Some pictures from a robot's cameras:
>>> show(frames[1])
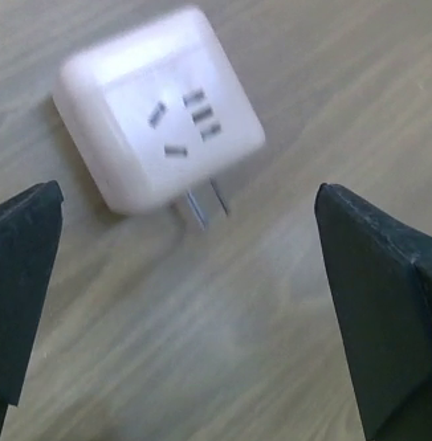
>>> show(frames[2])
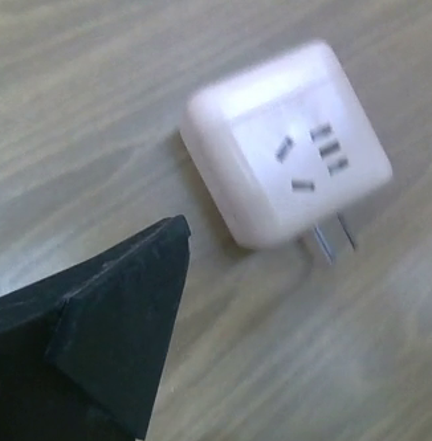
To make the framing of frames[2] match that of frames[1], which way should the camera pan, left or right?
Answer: right
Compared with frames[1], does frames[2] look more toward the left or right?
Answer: left
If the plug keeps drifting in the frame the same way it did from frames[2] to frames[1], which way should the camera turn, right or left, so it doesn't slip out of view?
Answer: left
